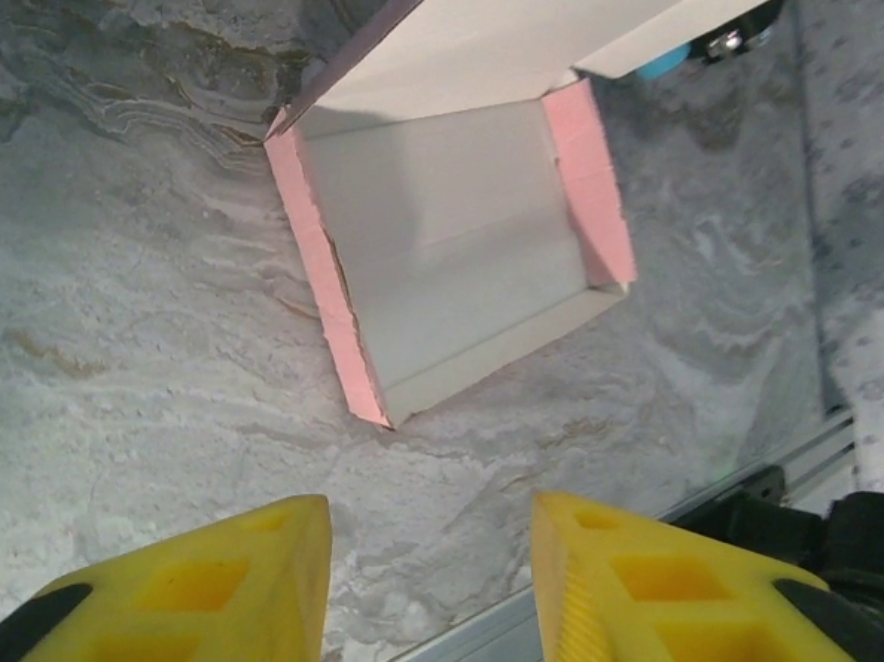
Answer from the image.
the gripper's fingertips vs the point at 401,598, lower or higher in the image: Higher.
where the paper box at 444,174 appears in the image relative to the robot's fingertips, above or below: Above.
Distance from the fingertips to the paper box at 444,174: 0.26 meters.
